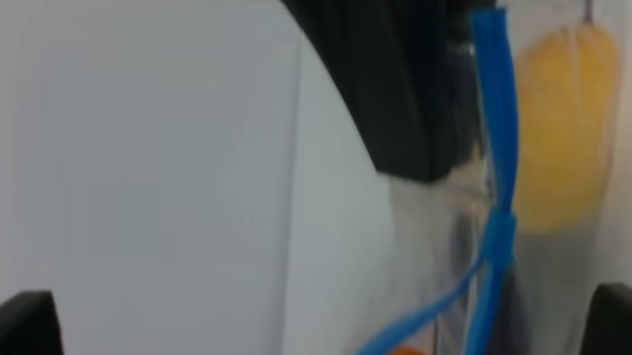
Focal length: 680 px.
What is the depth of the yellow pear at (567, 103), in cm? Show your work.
Actual size ≈ 8.3 cm
Endpoints: (566, 227), (568, 27)
Apparent size = √((568 - 566)² + (227 - 27)²) = 200 px
Depth = focal length × actual size / apparent size = 680 × 8.3 / 200 = 28.2 cm
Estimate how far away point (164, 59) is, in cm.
57.8
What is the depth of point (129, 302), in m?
0.565
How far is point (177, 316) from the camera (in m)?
0.575
